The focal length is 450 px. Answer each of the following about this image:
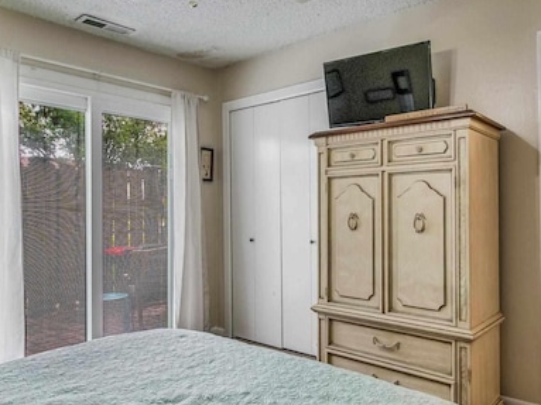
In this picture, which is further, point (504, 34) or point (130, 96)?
point (130, 96)

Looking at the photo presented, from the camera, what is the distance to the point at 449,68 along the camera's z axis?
283 cm

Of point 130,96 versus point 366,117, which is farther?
point 130,96

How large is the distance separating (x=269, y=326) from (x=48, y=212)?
1909 mm

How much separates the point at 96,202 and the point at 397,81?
2.32m

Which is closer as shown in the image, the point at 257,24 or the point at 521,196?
the point at 521,196

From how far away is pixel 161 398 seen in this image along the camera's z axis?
1410 mm

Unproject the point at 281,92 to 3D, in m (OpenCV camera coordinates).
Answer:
(0.11, -0.91, 3.83)

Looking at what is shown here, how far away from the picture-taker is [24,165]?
3.23 m

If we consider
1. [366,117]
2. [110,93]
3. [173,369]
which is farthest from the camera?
[110,93]

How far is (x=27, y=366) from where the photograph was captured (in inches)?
69.8

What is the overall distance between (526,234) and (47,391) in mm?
2426

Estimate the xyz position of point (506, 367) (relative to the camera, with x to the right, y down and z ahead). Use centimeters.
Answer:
(140, 98, 252)

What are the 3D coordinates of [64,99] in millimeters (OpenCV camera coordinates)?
(-1444, -722, 3450)

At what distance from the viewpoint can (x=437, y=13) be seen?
2.89m

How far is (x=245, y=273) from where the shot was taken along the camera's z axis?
4.16 metres

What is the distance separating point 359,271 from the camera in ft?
8.60

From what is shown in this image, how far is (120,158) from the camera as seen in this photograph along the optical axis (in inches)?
146

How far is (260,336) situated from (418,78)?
250 cm

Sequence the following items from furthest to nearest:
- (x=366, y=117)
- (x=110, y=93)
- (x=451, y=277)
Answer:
(x=110, y=93) > (x=366, y=117) > (x=451, y=277)

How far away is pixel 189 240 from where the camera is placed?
12.9 feet

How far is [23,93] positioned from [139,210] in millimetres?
1111

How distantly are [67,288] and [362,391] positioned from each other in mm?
2641
